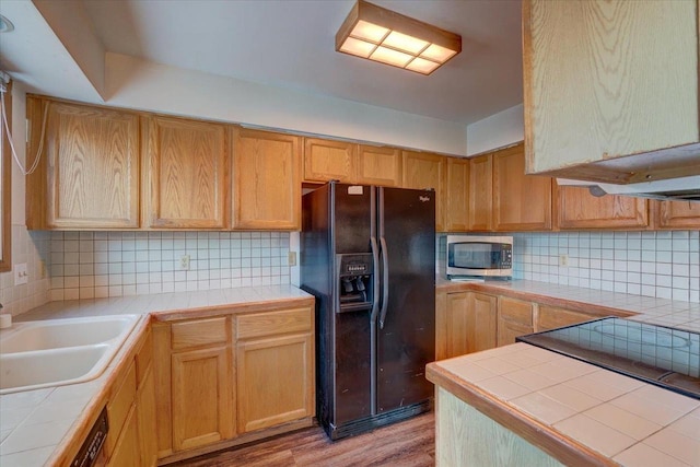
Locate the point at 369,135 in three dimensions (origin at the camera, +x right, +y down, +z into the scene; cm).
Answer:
(15, -78, 259)

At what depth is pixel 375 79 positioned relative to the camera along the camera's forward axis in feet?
7.10

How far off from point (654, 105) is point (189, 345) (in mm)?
2096

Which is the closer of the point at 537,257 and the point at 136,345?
the point at 136,345

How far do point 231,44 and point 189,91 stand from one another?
473mm

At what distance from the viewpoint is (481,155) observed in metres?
3.01

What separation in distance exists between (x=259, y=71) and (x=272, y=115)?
286mm

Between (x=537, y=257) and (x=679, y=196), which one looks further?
(x=537, y=257)

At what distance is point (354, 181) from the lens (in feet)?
8.43

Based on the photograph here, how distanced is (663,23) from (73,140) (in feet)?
7.93

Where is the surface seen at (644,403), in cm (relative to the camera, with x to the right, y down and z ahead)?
(65, 37, 72)

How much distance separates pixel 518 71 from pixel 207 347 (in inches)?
101

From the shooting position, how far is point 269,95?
225cm

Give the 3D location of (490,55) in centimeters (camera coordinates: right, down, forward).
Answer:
(81, -103, 187)

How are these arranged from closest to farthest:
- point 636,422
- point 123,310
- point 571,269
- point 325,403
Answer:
1. point 636,422
2. point 123,310
3. point 325,403
4. point 571,269

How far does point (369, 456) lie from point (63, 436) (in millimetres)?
1655

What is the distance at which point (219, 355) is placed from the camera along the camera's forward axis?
192 centimetres

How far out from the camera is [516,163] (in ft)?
8.92

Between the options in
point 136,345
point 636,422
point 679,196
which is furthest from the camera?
point 136,345

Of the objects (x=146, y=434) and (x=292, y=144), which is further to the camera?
(x=292, y=144)

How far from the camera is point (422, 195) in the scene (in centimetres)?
232

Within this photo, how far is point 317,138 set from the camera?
2436 millimetres

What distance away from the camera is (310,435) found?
2109mm
